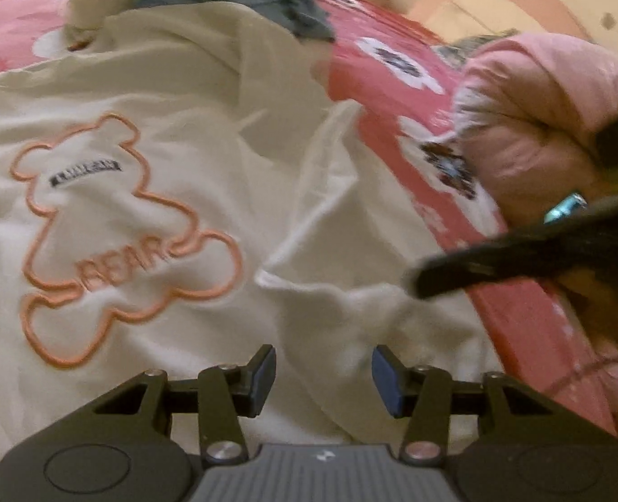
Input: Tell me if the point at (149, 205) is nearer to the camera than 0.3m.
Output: Yes
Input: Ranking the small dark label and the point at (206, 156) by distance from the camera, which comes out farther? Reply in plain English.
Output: Given the small dark label and the point at (206, 156), the farther one from the lens is the point at (206, 156).
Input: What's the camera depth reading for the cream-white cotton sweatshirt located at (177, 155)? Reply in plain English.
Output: Relative to the camera, the cream-white cotton sweatshirt located at (177, 155) sits at a depth of 0.213m.
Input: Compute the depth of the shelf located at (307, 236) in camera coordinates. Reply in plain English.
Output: I can't see the shelf here.
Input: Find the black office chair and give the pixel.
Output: I don't see the black office chair anywhere in the frame.
